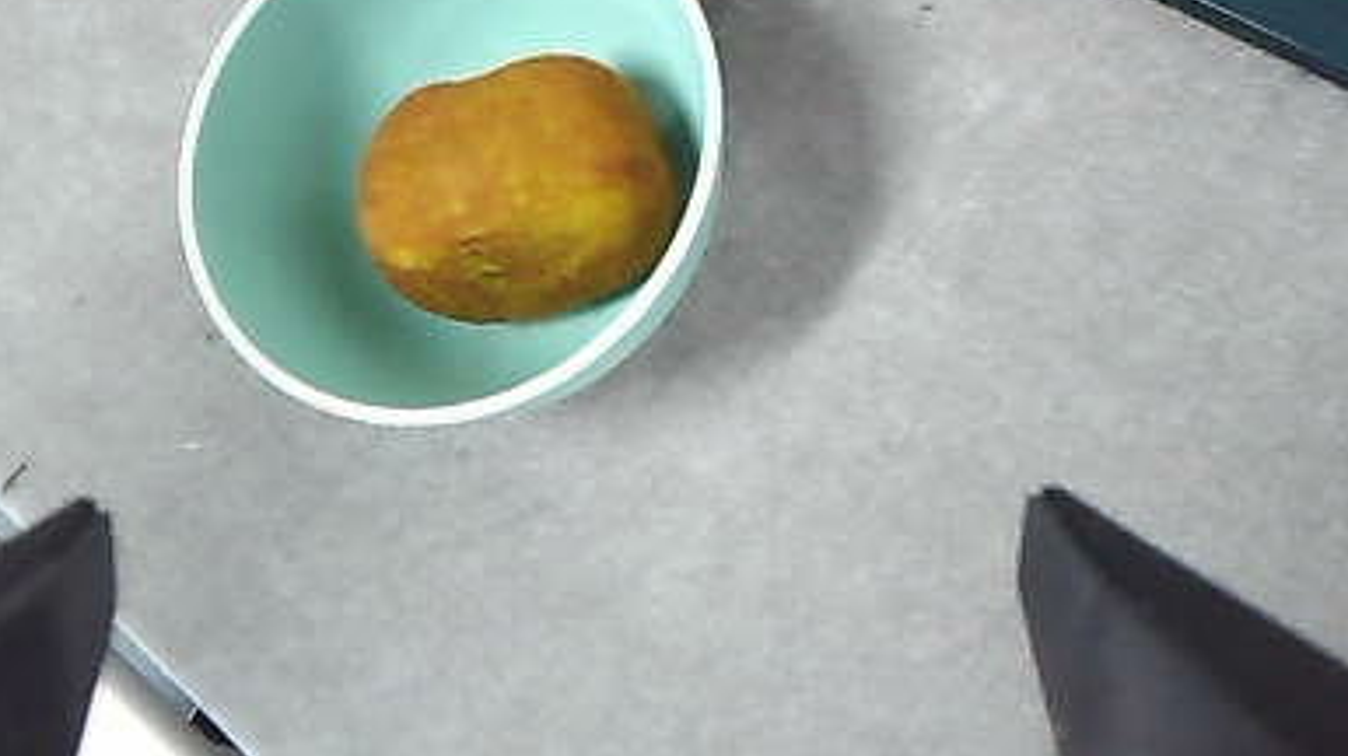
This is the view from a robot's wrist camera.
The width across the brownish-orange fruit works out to 2.6 in.
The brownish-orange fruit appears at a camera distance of 12.6 in.
